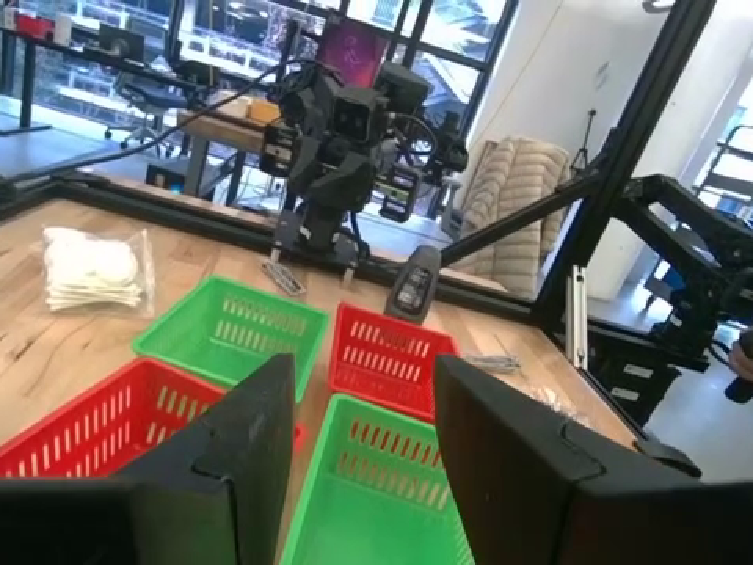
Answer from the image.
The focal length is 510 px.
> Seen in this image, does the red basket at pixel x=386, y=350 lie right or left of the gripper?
Right
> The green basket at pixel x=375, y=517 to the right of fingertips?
Yes
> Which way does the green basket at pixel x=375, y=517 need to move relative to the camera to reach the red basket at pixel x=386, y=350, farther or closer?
Farther
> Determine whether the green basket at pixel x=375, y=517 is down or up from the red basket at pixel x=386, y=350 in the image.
Down
